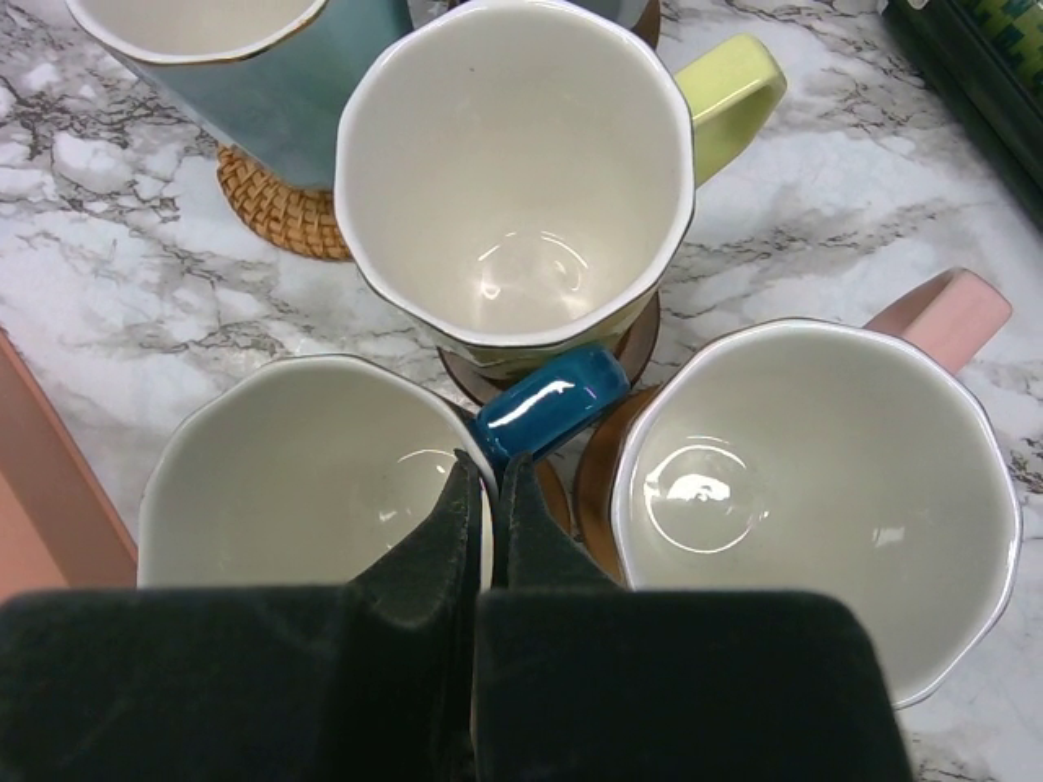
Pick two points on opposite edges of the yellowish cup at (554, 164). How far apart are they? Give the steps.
True size ≈ 8.1 cm
Edge pixels: (385, 53), (678, 245)
Size in pixels = sqrt((678 - 385)^2 + (245 - 53)^2) = 350 px
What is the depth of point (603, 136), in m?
0.160
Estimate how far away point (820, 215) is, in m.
0.258
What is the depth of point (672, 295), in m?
0.258
